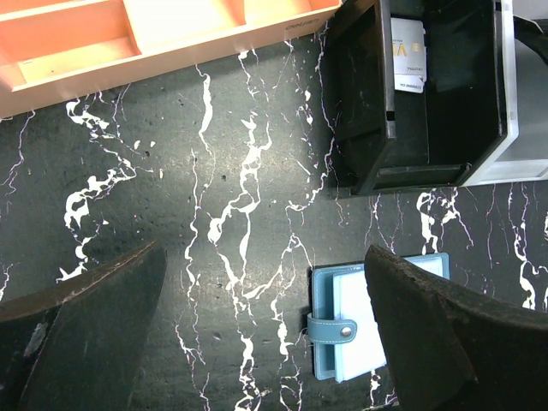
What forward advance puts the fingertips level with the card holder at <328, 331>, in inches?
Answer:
0.9 in
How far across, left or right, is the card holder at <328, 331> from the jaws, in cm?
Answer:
Right: 5.3 cm
